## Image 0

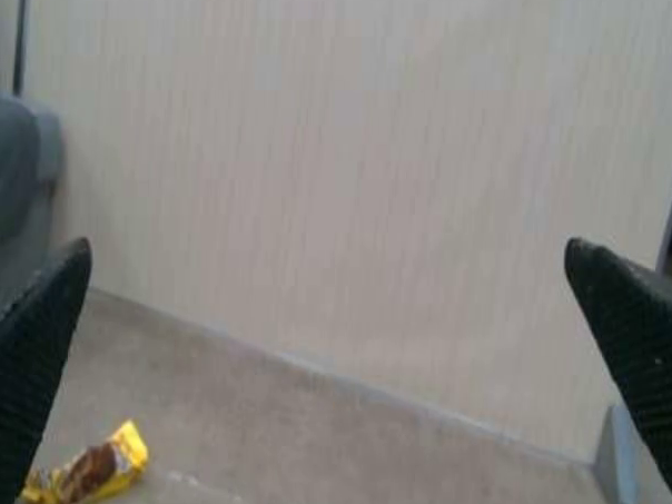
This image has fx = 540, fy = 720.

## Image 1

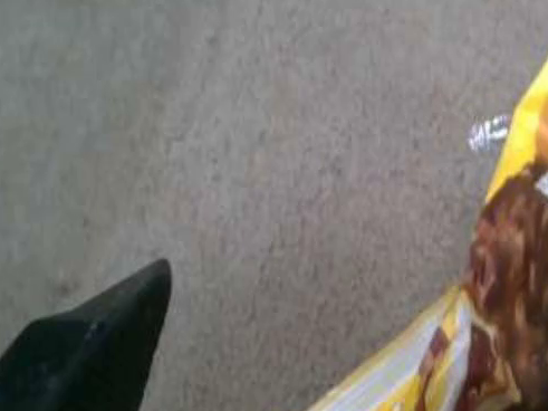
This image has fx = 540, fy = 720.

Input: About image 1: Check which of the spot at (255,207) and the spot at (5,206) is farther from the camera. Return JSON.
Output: {"answer": "spot at (5,206)"}
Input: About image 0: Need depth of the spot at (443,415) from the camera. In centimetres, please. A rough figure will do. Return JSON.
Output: {"answer_cm": 114}
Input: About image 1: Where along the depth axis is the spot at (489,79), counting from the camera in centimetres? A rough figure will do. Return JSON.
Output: {"answer_cm": 22}
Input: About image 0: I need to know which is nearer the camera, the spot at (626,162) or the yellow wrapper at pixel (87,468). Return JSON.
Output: {"answer": "yellow wrapper at pixel (87,468)"}
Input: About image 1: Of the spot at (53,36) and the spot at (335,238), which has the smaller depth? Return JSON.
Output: {"answer": "spot at (335,238)"}
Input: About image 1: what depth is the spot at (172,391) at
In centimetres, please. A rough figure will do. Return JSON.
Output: {"answer_cm": 20}
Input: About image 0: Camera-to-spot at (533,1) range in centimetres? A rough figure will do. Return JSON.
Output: {"answer_cm": 98}
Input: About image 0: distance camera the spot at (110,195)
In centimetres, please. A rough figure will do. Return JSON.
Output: {"answer_cm": 117}
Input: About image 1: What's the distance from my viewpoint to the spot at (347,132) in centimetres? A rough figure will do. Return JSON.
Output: {"answer_cm": 23}
